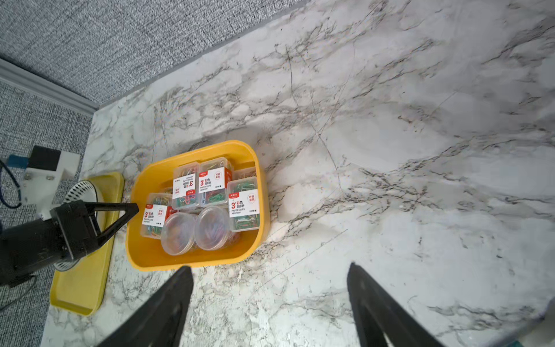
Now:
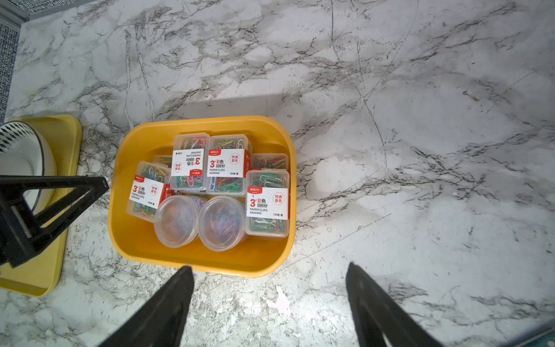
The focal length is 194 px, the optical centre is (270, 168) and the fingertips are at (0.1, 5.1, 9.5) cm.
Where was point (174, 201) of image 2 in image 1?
[175, 217]
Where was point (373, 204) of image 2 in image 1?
[331, 221]
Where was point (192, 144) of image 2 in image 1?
[187, 172]
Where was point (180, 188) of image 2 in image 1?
[180, 207]
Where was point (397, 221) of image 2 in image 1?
[353, 236]
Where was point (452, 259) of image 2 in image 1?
[406, 269]
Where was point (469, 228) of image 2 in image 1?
[418, 238]
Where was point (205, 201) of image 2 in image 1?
[198, 213]
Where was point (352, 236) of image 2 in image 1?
[316, 252]
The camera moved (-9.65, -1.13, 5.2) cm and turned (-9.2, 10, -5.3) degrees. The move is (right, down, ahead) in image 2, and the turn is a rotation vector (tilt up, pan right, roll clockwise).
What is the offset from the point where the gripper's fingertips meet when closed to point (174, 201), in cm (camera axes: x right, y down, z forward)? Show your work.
Same point in image 1: (175, 217)
Lens distortion: small
Without the rotation = (175, 217) rotated by (9.2, -10, 5.3) degrees = (129, 177)
Parallax in x = 129 - 174 = -45 px
Pixels from centre = 129 - 270 = -141 px
Depth = (focal length × move right - pixels from centre × move ahead) / parallax = (194 × (-9.65) - (-141) × 5.2) / (-45) = (-1872.1 - (-733.2)) / (-45) = -1138.9 / (-45) = 25.3 cm
Right of the camera ≈ -12.5 cm
Down from the camera ≈ 4.0 cm
From the fingertips = (right, down, depth) - fingertips = (-12.5, 4.0, 25.3) - (0.1, 5.1, 9.5) = (-12.6, -1.1, 15.8) cm
Would closing now pinch that exact spot? no
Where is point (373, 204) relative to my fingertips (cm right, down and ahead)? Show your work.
Same point in image 1: (331, 221)
Lens distortion: small
Without the rotation = (331, 221) rotated by (9.2, -10, 5.3) degrees = (291, 191)
Parallax in x = 291 - 373 = -82 px
Pixels from centre = 291 - 270 = 21 px
Depth = (focal length × move right - pixels from centre × move ahead) / parallax = (194 × (-9.65) - 21 × 5.2) / (-82) = (-1872.1 - 109.2) / (-82) = -1981.3 / (-82) = 24.2 cm
Right of the camera ≈ 12.9 cm
Down from the camera ≈ 4.1 cm
From the fingertips = (right, down, depth) - fingertips = (12.9, 4.1, 24.2) - (0.1, 5.1, 9.5) = (12.8, -1.0, 14.7) cm
Would closing now pinch that exact spot? no
